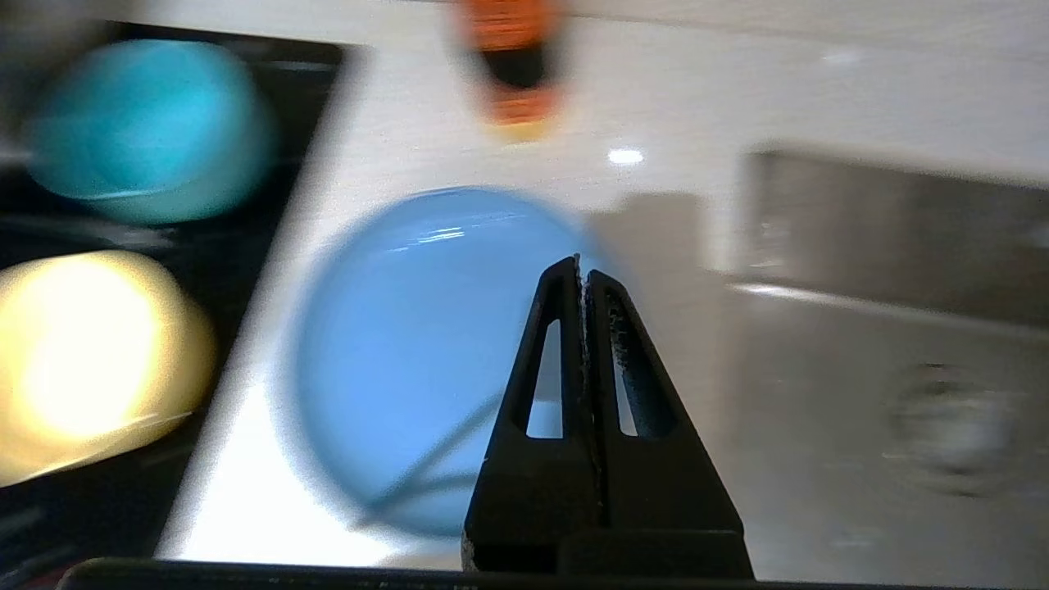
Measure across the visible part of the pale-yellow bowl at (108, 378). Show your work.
Actual size ≈ 12.3 cm
Opposite edges: (108, 251), (108, 457)
Size in the image = 457 − 251 = 206 px
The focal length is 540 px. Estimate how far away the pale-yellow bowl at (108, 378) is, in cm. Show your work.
Depth = focal length × actual size / size in the image = 540 × 12.3 / 206 = 32.2 cm
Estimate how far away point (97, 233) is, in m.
0.364
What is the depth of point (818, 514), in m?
0.280
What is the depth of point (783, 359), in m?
0.307
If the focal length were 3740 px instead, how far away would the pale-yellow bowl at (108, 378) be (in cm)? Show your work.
Depth = focal length × actual size / size in the image = 3740 × 12.3 / 206 = 223.3 cm
